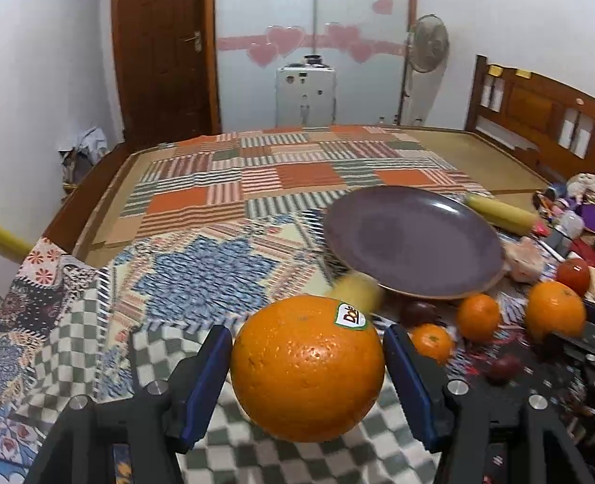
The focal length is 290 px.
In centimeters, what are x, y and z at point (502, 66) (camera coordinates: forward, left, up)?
(110.5, -112.6, 100.7)

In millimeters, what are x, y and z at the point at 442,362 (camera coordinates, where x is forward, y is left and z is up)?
(166, -97, -80)

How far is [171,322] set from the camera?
21.8cm

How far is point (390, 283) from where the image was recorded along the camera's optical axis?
225mm

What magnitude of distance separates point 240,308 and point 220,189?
2.109 feet

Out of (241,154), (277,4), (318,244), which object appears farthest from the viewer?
(277,4)

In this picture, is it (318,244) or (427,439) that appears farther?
(318,244)

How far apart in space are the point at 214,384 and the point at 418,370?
67mm

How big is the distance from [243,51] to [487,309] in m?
2.13

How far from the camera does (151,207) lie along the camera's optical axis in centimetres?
75.3

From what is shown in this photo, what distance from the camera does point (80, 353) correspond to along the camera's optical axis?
0.20m

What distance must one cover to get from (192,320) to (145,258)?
11.5 cm

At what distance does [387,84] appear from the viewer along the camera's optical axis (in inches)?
79.68

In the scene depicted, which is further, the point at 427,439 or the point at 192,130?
the point at 192,130

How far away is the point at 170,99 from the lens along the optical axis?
2254mm

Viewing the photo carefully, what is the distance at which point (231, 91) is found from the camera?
187.2 cm

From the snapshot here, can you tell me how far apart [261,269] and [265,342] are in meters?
0.18

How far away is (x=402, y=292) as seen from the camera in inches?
8.29

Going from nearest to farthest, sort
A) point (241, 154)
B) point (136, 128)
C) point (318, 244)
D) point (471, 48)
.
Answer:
point (318, 244) < point (241, 154) < point (471, 48) < point (136, 128)

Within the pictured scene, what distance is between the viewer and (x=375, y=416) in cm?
15.6

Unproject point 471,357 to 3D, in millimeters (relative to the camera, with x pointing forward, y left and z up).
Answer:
(182, -133, -87)

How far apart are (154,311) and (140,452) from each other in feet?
0.65

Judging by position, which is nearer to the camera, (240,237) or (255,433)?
(255,433)
